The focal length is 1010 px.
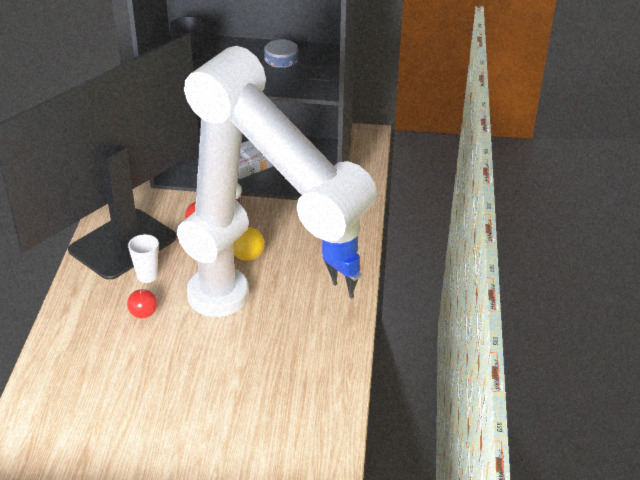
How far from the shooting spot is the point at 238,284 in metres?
2.253

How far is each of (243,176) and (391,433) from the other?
91.5cm

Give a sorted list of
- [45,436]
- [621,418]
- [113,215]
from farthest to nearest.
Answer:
[621,418]
[113,215]
[45,436]

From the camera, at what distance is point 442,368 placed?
2.897 m

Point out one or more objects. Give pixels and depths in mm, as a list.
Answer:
- monitor (100,155): 2213 mm

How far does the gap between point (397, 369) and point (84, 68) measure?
2.244 m

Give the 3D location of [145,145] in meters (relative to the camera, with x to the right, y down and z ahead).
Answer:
(-0.401, -0.217, 2.311)

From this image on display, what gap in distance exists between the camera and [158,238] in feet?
7.913

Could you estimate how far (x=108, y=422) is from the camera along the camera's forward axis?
6.536 ft

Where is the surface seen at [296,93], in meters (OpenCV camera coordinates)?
(-0.055, -0.345, 2.371)

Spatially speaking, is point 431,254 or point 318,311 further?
point 431,254

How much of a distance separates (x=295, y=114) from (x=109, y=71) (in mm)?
690

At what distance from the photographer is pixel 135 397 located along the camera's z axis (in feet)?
6.701

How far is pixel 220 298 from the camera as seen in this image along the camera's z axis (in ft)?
7.275

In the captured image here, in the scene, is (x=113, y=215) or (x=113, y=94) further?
(x=113, y=215)

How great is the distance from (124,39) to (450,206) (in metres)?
1.539

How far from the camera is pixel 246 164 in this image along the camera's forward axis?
258.6cm

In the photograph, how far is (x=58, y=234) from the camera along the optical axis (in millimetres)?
3649
